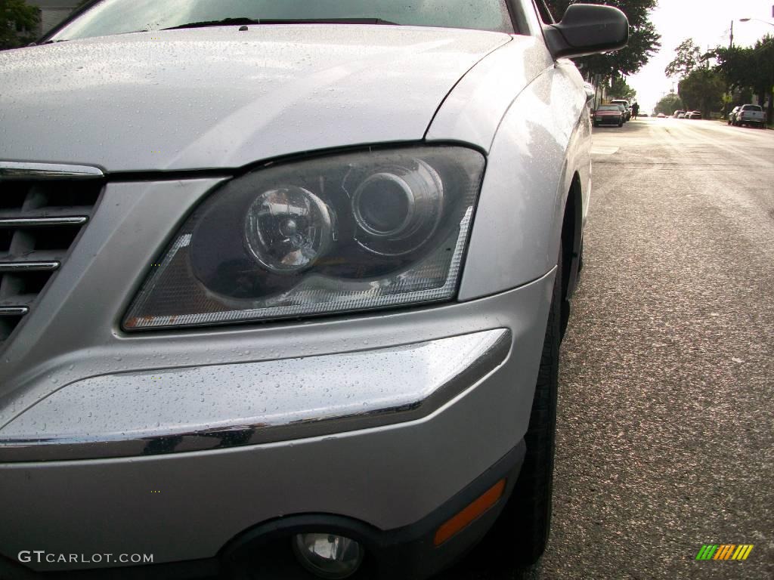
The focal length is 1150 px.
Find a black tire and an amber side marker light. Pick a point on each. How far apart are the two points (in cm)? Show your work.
Black tire: at (537, 464), depth ≈ 183.2 cm
Amber side marker light: at (470, 513), depth ≈ 161.2 cm
Offset across the image ≈ 12.7 cm
Depth offset = 183.2 − 161.2 = 22.0 cm
Total distance = √(offset across the image² + depth offset²) = √(12.7² + 22.0²) = 25.4 cm
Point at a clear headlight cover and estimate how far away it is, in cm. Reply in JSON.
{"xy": [319, 239], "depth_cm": 163.4}
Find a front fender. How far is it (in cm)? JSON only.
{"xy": [528, 184], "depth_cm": 169.2}
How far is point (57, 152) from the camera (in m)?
1.587
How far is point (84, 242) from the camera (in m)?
1.551
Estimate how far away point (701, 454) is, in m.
2.407
